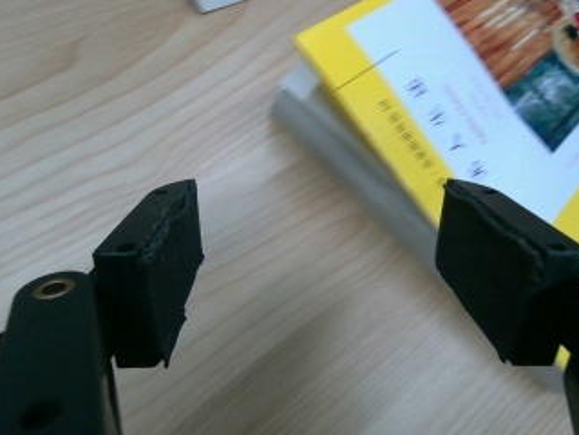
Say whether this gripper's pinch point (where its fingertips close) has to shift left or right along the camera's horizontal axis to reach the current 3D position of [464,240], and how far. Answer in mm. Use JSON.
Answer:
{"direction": "right", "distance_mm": 36}

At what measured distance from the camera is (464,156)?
0.463 ft

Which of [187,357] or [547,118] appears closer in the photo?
[187,357]

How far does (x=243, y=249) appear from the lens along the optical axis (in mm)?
141

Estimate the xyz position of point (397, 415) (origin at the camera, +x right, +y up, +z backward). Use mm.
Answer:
(35, -64, -126)

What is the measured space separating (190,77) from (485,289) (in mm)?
142

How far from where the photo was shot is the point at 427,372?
0.133m

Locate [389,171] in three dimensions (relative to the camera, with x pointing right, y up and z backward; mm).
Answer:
(34, 16, -132)

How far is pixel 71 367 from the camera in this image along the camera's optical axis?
0.176ft

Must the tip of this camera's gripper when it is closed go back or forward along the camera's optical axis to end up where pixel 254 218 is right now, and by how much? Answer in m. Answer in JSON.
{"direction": "forward", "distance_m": 0.039}

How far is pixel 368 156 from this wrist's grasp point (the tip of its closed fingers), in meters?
0.043

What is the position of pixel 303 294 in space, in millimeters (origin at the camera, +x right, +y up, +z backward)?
(5, -27, -137)

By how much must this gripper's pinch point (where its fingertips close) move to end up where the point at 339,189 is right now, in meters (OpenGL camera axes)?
(0.014, 0.007, -0.050)

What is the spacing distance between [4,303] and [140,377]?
1.90 inches

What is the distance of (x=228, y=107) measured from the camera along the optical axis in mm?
165

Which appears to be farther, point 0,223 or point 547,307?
point 0,223

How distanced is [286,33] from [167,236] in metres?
0.145

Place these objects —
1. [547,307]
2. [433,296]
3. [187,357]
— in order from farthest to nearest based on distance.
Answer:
[433,296] > [187,357] > [547,307]

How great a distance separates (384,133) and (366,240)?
0.135 ft

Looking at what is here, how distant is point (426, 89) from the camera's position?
143 millimetres

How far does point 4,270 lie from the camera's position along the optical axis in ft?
0.411

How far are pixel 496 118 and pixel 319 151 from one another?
0.070m

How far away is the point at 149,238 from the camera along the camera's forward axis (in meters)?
0.076

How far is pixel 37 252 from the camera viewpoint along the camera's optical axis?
0.129 m

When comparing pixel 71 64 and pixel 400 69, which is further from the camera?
pixel 71 64

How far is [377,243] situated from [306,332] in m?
0.044

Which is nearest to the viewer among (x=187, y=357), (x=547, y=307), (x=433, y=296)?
(x=547, y=307)
